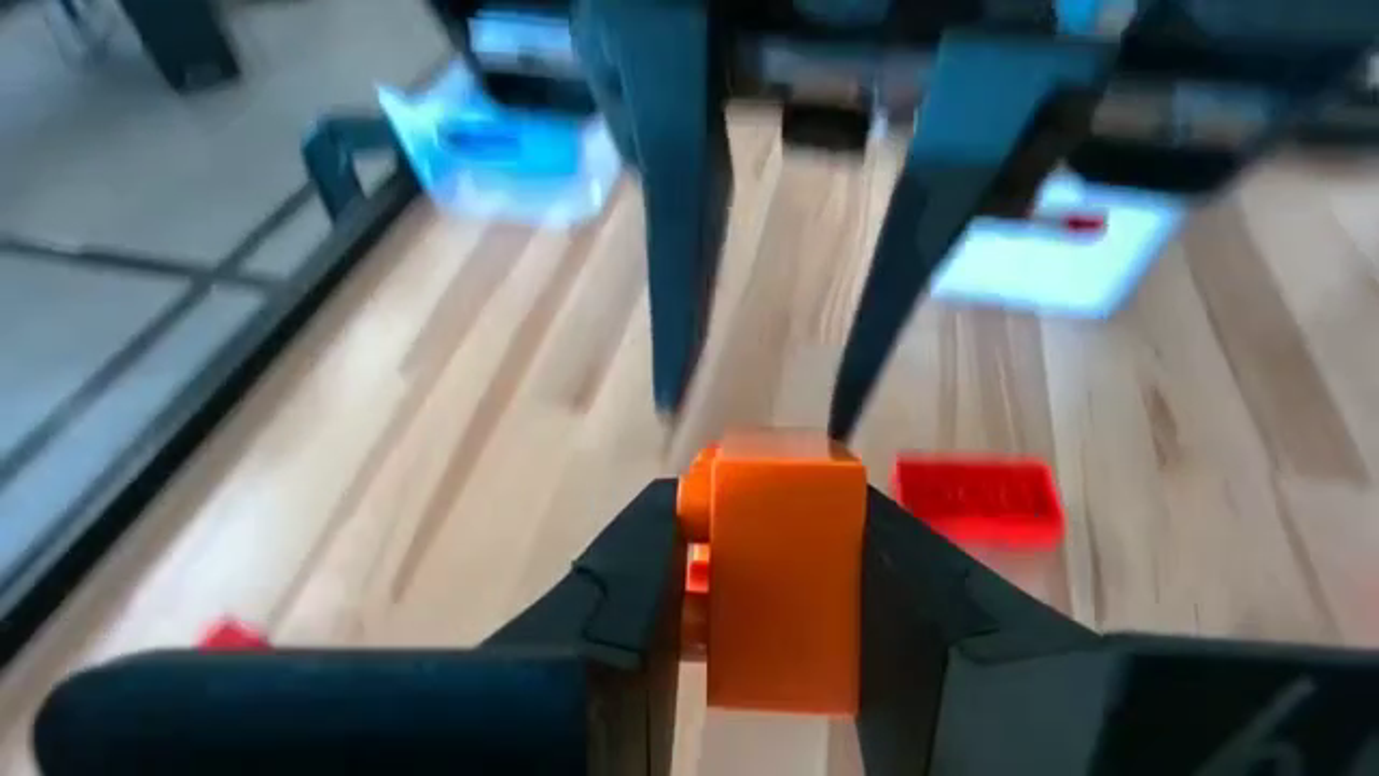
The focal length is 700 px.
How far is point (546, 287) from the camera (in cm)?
42.0
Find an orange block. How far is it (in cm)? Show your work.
Position in the image: (787, 503)
Opposite edges: (709, 573), (858, 573)
Size in the image = 858 - 709 = 149 px
Actual size: about 1.8 cm
Distance = focal length * actual size / size in the image = 700 * 1.8 / 149 = 8.5 cm
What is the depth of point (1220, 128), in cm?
12.4
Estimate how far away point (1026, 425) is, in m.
0.34
